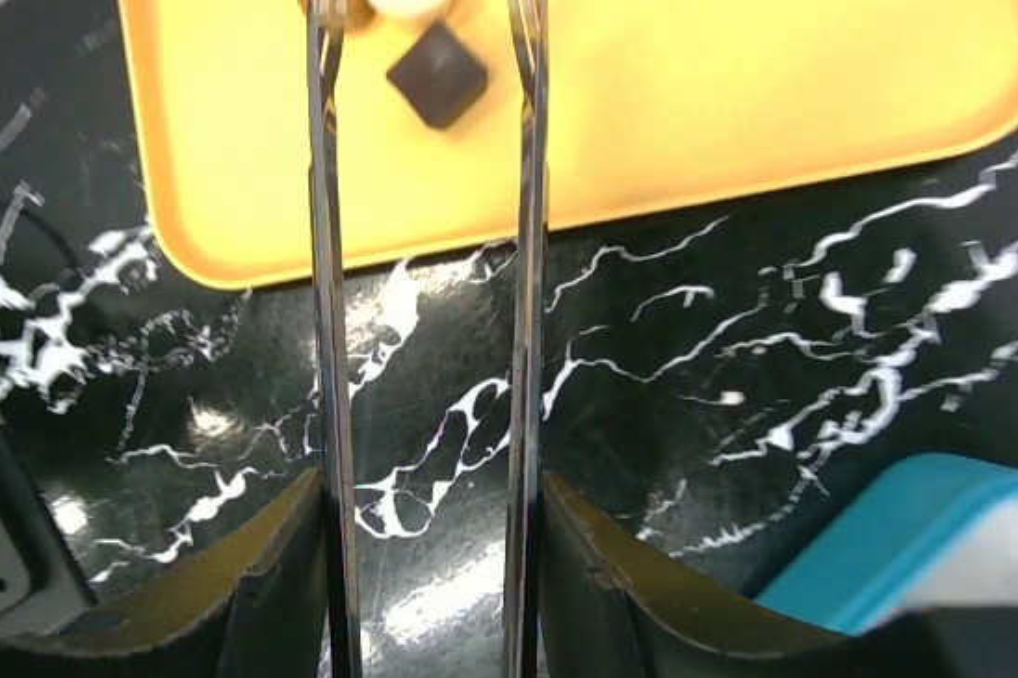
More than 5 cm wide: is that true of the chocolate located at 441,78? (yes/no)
no
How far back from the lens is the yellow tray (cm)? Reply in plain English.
24.1 cm from the camera.
